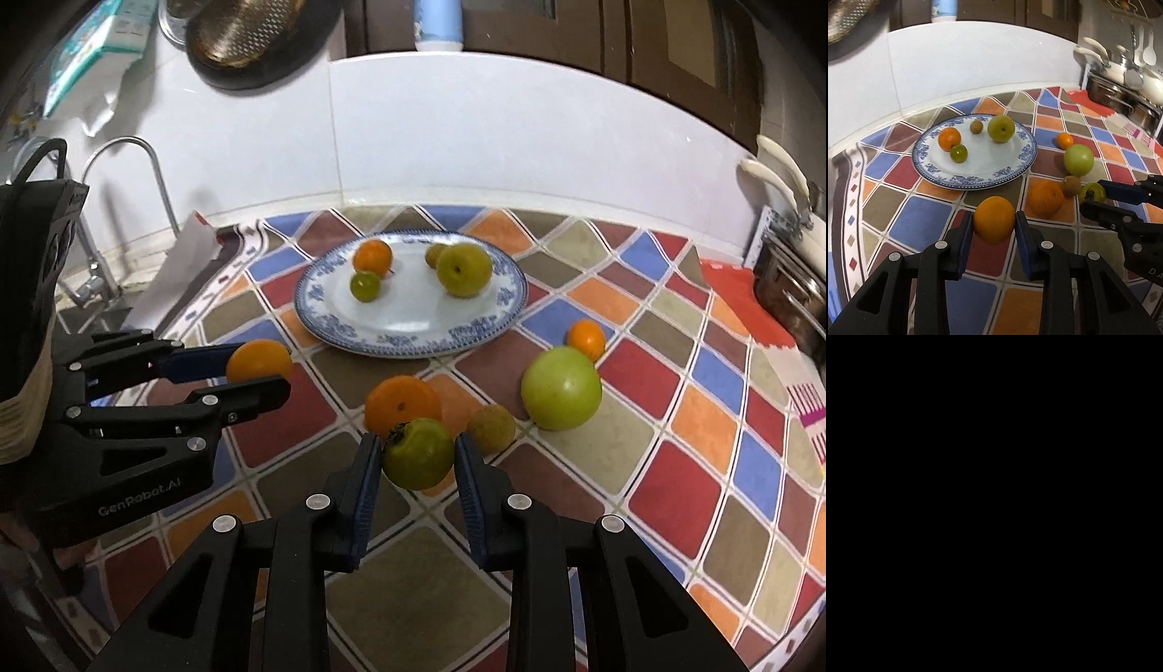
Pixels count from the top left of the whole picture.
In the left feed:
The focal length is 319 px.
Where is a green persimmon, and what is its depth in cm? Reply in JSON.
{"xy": [419, 454], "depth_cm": 11.0}
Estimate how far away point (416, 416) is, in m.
0.160
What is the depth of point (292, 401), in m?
0.206
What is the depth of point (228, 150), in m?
0.322
